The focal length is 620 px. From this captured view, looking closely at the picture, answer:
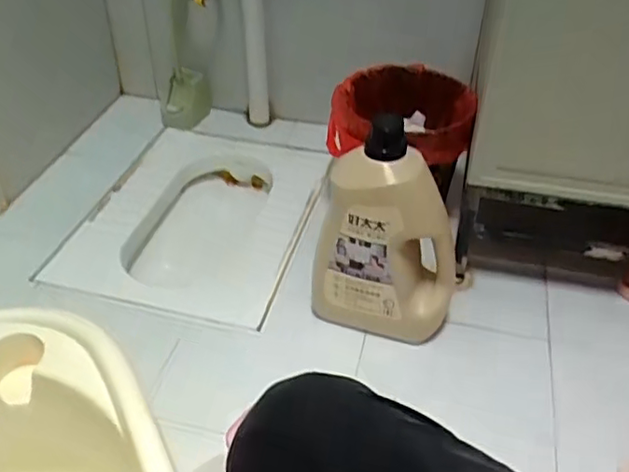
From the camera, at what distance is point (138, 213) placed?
1.309 m

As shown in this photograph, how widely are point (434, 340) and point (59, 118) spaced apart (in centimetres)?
87.5

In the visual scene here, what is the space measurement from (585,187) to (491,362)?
12.60 inches

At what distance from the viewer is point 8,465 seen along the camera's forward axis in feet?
2.502

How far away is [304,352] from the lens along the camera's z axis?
104.8 centimetres

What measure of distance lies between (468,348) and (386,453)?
66.4cm

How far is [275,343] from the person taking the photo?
1.047 m

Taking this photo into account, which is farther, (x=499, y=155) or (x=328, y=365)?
(x=328, y=365)

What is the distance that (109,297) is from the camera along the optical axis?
3.484 ft

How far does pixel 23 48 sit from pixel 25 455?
789 mm

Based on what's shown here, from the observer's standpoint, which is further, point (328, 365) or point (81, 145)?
point (81, 145)

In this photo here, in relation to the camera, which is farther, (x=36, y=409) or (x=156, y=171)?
(x=156, y=171)

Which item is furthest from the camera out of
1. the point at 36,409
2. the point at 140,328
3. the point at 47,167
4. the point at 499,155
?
the point at 47,167

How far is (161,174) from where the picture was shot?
1365 millimetres

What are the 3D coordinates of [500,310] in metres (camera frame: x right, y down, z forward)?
(0.314, 0.125, 1.040)

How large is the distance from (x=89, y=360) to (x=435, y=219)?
19.57 inches

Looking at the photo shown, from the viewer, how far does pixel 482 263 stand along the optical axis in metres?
1.134

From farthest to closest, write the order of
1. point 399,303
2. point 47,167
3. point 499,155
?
point 47,167, point 399,303, point 499,155

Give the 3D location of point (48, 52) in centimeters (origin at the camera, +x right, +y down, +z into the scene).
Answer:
(-52.2, -36.1, 121.1)

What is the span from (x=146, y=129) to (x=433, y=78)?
0.676 meters

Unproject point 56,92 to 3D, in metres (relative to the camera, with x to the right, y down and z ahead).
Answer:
(-0.528, -0.293, 1.260)

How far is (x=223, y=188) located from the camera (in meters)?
1.410

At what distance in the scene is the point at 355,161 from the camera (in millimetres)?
847
